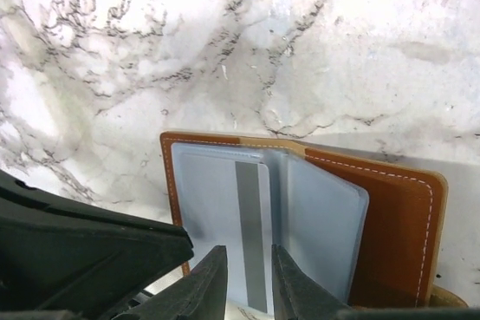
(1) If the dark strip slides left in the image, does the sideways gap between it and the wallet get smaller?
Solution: no
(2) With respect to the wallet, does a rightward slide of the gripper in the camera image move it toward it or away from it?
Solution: toward it
